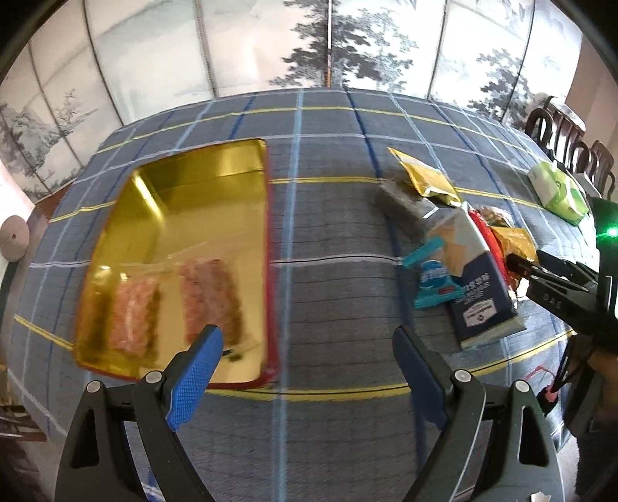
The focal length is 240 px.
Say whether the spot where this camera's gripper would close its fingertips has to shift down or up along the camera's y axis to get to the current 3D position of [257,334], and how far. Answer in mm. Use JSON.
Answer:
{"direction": "down", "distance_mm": 22}

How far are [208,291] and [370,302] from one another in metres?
0.128

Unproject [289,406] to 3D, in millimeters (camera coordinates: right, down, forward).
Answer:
(-13, 103, 148)

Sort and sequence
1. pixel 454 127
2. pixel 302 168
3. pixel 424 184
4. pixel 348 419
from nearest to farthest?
pixel 348 419 → pixel 424 184 → pixel 302 168 → pixel 454 127

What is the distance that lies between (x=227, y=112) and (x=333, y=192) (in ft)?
1.052

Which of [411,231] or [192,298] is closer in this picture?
[192,298]

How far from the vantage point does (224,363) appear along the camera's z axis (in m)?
0.167

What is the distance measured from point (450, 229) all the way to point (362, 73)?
930 mm

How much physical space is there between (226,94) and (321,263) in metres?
1.013

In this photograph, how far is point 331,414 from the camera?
0.143 m

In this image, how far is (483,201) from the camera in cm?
25.2

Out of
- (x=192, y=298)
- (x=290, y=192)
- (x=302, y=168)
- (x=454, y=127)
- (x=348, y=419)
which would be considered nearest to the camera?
(x=348, y=419)

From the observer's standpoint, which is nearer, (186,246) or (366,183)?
(186,246)

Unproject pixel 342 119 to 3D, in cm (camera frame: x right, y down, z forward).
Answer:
(5.7, -24.3, 34.8)

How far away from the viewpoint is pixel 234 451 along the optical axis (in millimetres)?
127

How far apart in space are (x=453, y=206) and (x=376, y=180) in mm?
101

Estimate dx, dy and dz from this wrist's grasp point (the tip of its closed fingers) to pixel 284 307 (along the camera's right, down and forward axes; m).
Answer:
(-0.019, 0.001, 0.056)

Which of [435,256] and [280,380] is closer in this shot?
[280,380]

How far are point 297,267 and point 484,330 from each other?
6.64 inches

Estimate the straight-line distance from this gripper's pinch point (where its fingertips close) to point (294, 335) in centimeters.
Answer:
5.0

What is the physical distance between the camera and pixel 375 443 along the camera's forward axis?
0.128 metres

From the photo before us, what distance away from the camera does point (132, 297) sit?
0.555 feet

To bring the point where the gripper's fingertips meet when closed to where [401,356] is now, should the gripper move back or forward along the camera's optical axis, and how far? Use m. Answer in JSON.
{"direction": "back", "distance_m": 0.036}

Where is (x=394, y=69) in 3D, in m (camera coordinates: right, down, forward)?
(0.364, -0.817, 0.712)

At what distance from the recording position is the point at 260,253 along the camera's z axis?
0.216 metres

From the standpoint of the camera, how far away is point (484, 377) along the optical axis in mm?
145

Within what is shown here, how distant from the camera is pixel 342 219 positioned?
9.11 inches
